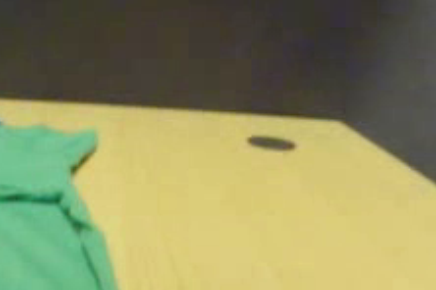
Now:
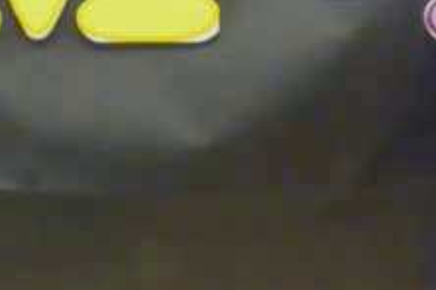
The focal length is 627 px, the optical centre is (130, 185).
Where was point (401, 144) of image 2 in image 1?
out of view
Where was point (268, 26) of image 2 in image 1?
out of view
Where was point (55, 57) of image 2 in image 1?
out of view
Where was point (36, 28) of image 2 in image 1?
out of view
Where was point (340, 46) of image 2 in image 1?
out of view
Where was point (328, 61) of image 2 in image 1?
out of view
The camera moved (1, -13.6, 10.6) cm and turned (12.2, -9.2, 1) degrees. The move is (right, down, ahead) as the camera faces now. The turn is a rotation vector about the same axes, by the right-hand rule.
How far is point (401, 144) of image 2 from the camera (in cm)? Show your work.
Match in image 1: out of view, so can't triangulate
Depth ≈ 59.1 cm
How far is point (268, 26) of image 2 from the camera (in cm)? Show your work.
Match in image 1: out of view, so can't triangulate
Depth ≈ 59.8 cm
